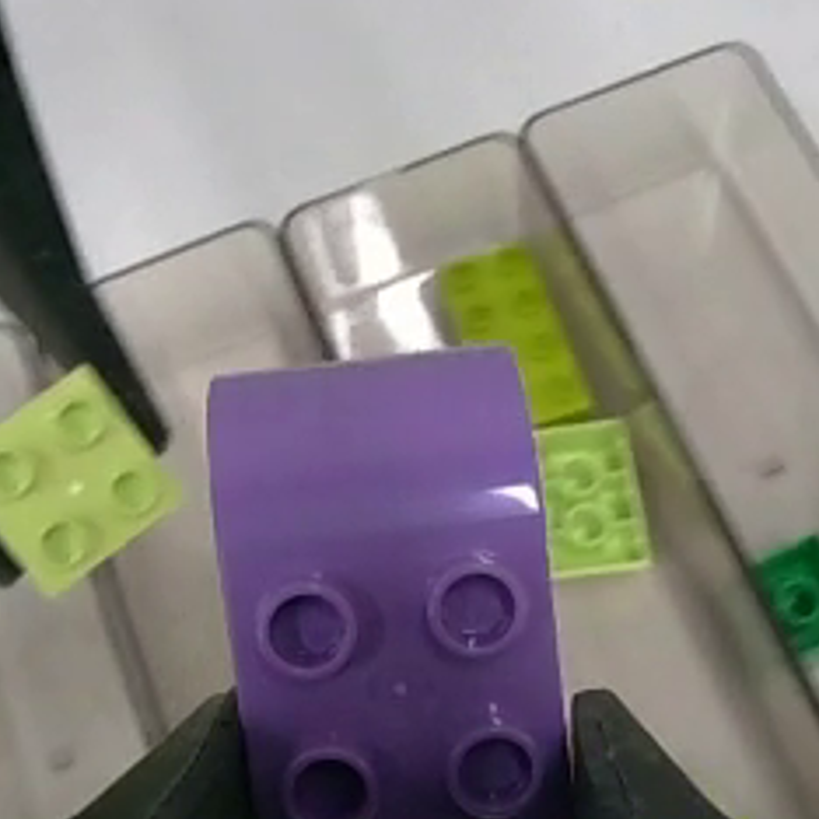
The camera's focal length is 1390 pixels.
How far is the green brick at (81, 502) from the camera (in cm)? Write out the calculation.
True size ≈ 3.1 cm
Edges: (15, 415), (118, 552)
Size in pixels = sqrt((118 - 15)^2 + (552 - 415)^2) = 171 px
Distance = focal length * true size / size in pixels = 1390 * 3.1 / 171 = 25.2 cm
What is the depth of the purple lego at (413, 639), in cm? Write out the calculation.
True size ≈ 3.0 cm
Edges: (236, 663), (555, 620)
Size in pixels = sqrt((555 - 236)^2 + (663 - 620)^2) = 322 px
Distance = focal length * true size / size in pixels = 1390 * 3.0 / 322 = 13.0 cm
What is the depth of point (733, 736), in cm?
40.3
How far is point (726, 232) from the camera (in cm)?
46.4
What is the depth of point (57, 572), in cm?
25.0
